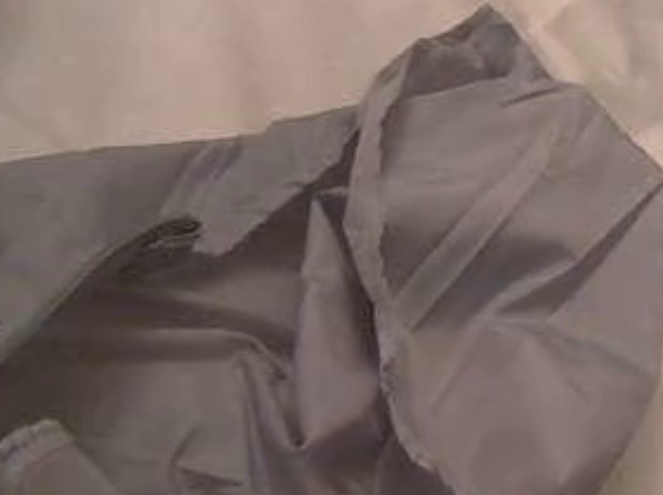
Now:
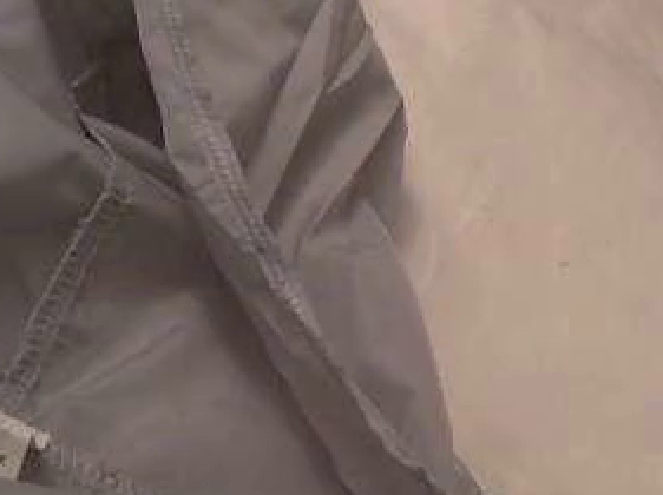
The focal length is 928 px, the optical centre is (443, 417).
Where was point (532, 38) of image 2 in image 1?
out of view
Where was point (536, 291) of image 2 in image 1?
out of view
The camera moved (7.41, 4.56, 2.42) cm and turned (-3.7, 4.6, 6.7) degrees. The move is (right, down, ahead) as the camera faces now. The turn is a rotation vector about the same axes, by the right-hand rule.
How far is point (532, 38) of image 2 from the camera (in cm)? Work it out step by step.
In image 1: out of view, so can't triangulate
Depth by eye ≈ 48.7 cm
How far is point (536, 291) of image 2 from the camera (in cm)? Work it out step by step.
In image 1: out of view, so can't triangulate
Depth by eye ≈ 38.3 cm
